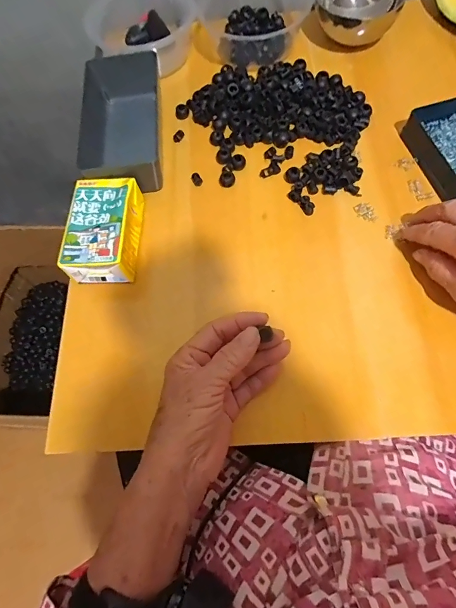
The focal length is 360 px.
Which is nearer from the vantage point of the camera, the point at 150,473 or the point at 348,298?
the point at 150,473

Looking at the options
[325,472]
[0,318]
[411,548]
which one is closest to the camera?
[411,548]

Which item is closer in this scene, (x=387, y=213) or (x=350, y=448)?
(x=350, y=448)

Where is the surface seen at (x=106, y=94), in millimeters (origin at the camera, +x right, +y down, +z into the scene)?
(-161, -277, 481)

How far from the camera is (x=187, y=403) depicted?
25.1cm

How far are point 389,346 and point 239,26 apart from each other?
0.490 m

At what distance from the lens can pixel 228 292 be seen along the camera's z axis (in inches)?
14.63

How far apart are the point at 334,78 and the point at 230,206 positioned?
227 mm

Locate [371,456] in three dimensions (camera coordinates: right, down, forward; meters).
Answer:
(0.118, 0.126, 0.300)

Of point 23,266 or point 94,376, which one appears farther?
point 23,266

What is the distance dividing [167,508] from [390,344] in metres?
0.231

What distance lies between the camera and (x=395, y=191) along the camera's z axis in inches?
15.89

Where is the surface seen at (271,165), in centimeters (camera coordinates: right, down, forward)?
(5.1, -16.2, 42.5)

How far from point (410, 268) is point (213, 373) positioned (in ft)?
0.766

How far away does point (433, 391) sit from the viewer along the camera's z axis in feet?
1.034

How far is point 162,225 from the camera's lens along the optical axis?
1.340 ft

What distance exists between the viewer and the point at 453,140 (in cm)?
40.2

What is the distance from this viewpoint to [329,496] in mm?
266

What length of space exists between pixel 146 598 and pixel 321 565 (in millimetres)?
112

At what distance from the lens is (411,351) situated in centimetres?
32.7

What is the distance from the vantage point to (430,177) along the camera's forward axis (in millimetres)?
400

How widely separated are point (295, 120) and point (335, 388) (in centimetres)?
32.3

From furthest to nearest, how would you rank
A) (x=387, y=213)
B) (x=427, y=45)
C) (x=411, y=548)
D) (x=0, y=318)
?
(x=0, y=318) > (x=427, y=45) > (x=387, y=213) > (x=411, y=548)
